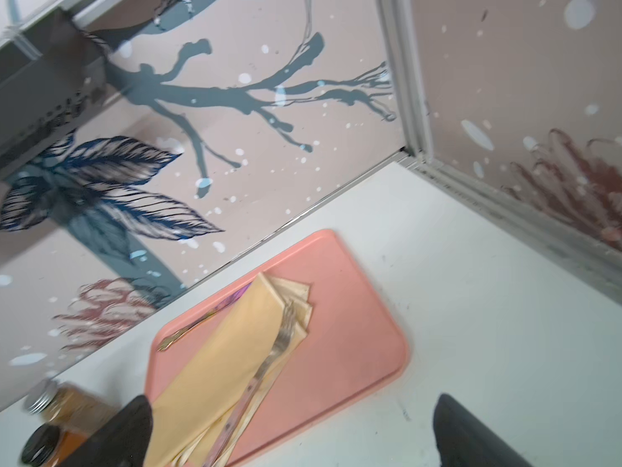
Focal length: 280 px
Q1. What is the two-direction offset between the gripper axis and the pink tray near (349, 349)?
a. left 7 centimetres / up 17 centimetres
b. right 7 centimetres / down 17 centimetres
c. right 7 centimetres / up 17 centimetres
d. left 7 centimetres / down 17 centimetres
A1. b. right 7 centimetres / down 17 centimetres

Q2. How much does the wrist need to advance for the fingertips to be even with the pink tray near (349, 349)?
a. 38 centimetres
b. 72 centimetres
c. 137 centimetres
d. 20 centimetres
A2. d. 20 centimetres

